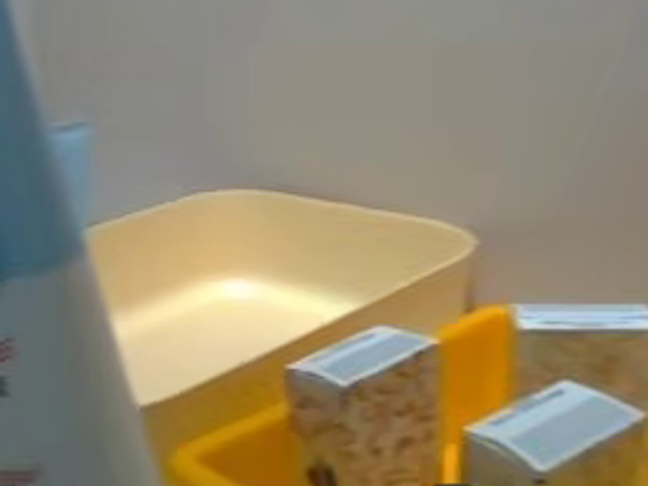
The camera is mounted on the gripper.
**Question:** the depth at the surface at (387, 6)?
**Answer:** About 66.6 cm.

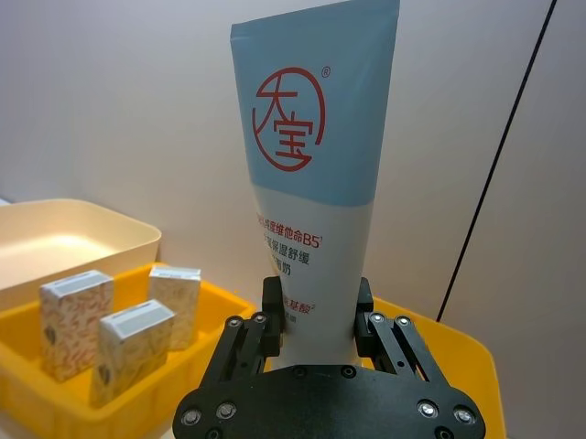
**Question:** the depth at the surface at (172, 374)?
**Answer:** About 33.6 cm.

